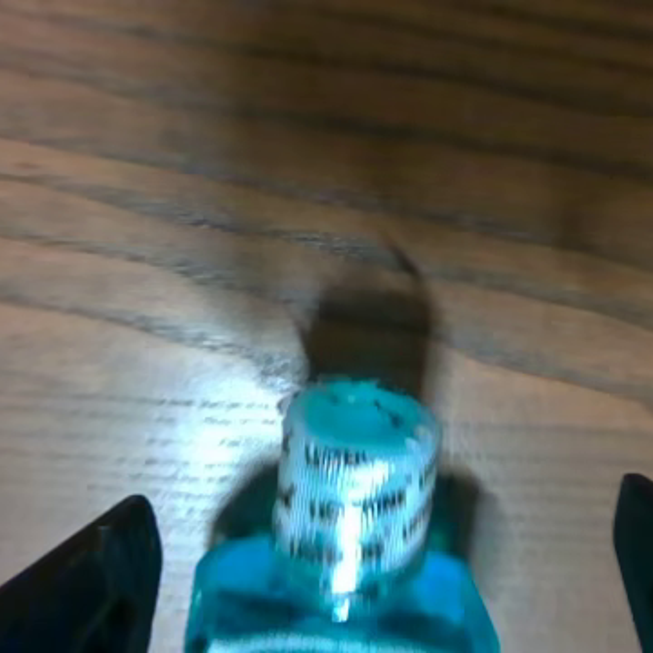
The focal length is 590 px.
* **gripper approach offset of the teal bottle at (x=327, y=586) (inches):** 0.3
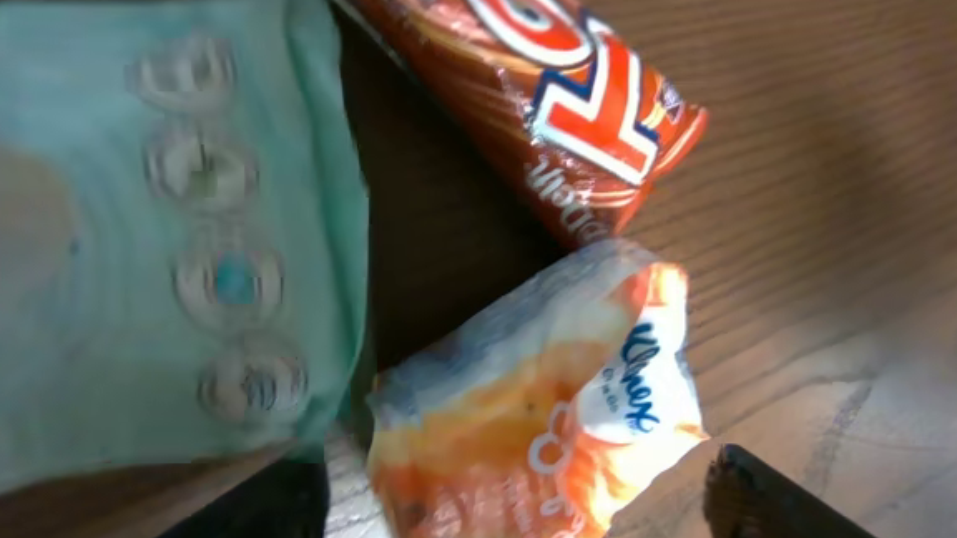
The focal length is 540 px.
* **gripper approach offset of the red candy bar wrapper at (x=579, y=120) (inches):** 1.5
